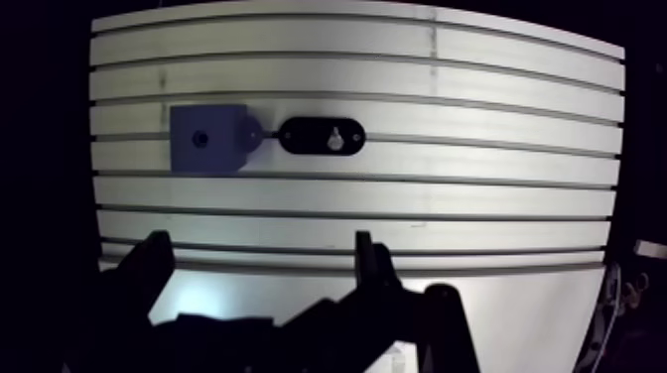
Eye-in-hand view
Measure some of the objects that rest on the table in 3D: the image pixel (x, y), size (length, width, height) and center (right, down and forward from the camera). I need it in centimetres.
purple plastic block: [205, 139], [9.4, 7.5, 7.2], [-13.4, -5.8, 42.9] cm
black oval plate: [297, 135], [10.2, 4.4, 2.3], [-1.3, -6.0, 45.5] cm

